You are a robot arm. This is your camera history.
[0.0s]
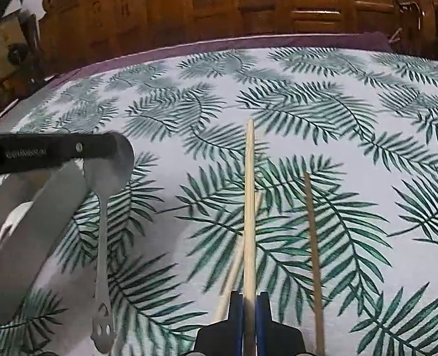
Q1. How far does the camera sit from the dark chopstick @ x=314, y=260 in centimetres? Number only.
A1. 20.6

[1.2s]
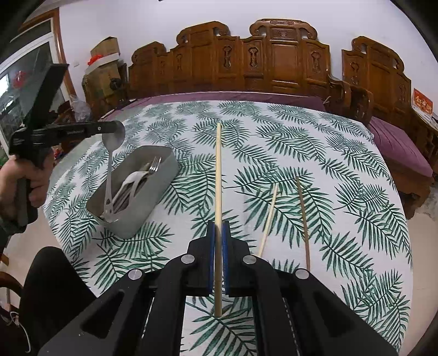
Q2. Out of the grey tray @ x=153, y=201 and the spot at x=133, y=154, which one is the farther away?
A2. spot at x=133, y=154

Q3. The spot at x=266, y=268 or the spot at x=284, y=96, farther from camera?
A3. spot at x=284, y=96

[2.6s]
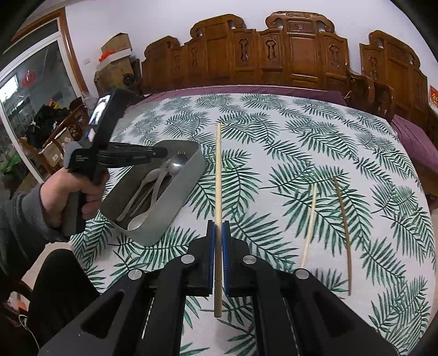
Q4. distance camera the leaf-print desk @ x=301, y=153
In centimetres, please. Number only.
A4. 32.3

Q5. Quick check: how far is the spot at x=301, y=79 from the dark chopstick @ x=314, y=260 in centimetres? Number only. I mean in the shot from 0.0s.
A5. 35.1

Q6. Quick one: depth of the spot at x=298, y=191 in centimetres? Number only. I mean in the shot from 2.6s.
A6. 26.1

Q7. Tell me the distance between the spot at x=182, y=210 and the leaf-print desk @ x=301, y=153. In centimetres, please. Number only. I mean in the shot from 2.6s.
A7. 26.5

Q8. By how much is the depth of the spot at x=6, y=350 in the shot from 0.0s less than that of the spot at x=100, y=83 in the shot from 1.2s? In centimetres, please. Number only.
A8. 114.1

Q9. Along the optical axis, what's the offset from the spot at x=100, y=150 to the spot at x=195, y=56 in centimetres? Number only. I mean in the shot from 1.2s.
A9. 63.4

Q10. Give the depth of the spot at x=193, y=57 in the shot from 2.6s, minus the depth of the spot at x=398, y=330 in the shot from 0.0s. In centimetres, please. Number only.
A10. 108.1

